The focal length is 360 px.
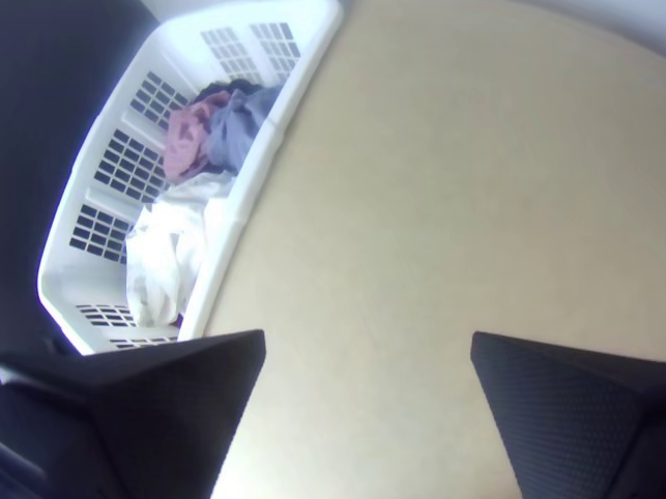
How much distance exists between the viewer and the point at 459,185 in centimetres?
30.2

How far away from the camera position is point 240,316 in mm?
330

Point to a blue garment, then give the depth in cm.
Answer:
(242, 130), 44.0 cm

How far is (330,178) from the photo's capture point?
33.8 centimetres

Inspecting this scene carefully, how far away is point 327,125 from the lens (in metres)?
0.354

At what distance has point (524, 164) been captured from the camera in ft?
0.949

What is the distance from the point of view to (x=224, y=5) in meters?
0.462

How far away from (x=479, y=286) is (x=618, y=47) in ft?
1.206

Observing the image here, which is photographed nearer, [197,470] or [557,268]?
[197,470]

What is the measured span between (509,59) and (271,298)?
35.5cm

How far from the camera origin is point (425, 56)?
34.5 centimetres

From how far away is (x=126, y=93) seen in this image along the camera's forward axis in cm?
52.7

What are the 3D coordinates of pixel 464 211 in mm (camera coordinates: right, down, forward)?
(114, -33, 295)

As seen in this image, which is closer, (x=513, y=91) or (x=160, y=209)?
(x=513, y=91)

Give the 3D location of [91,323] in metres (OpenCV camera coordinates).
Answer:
(-0.366, 0.109, 0.440)

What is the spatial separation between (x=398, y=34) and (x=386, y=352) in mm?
350

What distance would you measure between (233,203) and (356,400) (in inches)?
8.43

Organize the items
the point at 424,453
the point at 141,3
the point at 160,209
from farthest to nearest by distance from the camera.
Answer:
the point at 141,3 > the point at 160,209 > the point at 424,453

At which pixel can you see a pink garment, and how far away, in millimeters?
[187, 141], 553 millimeters
